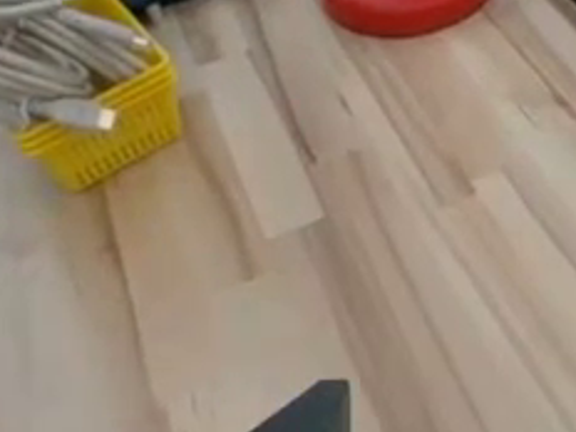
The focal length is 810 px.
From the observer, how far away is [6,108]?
0.539m

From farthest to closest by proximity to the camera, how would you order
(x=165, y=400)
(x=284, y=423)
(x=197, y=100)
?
(x=197, y=100), (x=165, y=400), (x=284, y=423)

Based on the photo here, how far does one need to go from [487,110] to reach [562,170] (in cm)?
7.9

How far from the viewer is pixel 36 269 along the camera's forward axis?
57.0 centimetres

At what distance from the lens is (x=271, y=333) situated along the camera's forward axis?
486 millimetres

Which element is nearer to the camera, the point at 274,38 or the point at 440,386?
the point at 440,386

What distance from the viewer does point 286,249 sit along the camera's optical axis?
1.729 feet

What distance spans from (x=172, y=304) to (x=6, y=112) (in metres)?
0.158

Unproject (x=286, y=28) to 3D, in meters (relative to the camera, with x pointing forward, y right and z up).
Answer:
(0.687, 0.002, 0.154)

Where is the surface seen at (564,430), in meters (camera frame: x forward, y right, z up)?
(0.397, 0.143, -0.111)

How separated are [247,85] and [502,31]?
8.01 inches

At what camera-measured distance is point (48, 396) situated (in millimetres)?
497

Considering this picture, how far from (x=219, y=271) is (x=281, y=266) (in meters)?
0.041

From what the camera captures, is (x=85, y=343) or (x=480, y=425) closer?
(x=480, y=425)

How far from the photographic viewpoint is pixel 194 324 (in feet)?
1.659

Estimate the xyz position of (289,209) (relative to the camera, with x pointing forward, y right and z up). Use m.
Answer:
(0.548, 0.003, 0.004)

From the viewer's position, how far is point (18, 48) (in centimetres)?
52.8

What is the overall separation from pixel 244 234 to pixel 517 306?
18.8 cm

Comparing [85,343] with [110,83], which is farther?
[110,83]

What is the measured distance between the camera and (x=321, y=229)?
0.531 meters

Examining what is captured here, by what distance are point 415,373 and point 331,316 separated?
67 mm

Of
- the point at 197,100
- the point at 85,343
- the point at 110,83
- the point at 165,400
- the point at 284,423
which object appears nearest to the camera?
the point at 284,423

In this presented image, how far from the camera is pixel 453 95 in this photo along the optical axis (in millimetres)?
585
